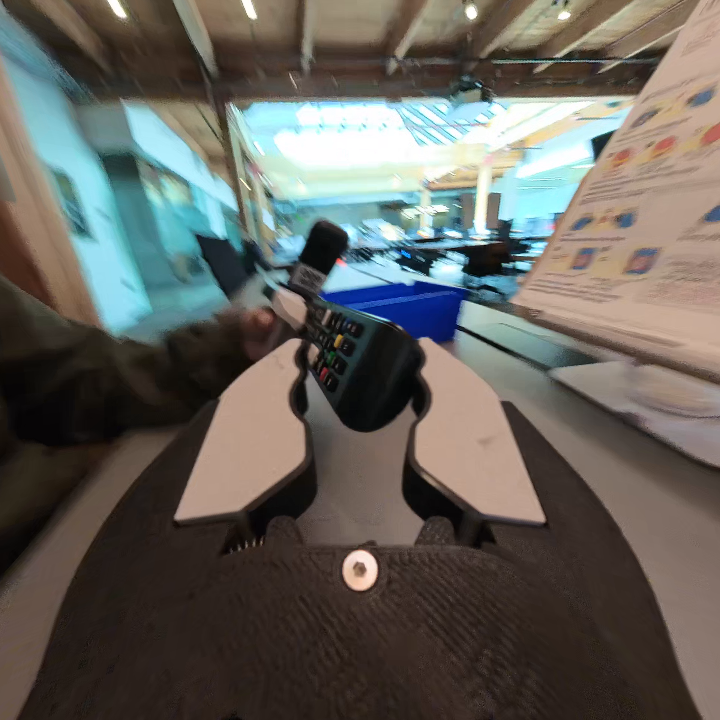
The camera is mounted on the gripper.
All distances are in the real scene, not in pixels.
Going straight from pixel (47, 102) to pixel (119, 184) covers 1.1 m.
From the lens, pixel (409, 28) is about 3.6 m away.
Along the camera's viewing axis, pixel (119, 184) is 4.5 m out.
